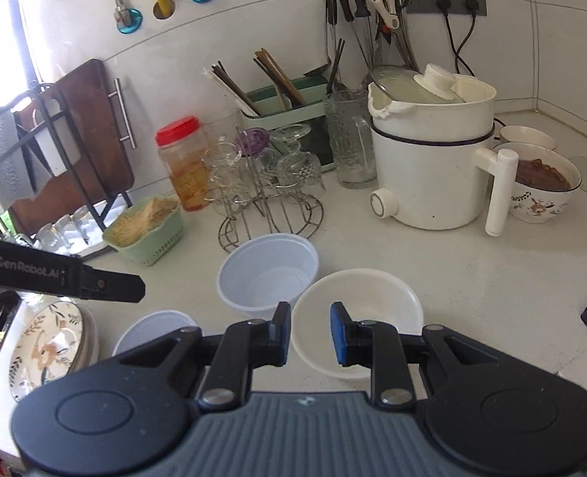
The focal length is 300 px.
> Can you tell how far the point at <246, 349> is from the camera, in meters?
0.078 m
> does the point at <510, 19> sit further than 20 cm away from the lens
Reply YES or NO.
YES
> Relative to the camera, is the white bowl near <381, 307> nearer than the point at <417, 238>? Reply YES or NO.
YES
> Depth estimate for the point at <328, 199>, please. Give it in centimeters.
49.2 cm
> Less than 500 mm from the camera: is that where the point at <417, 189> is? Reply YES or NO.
YES
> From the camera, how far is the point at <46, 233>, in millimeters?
535 mm
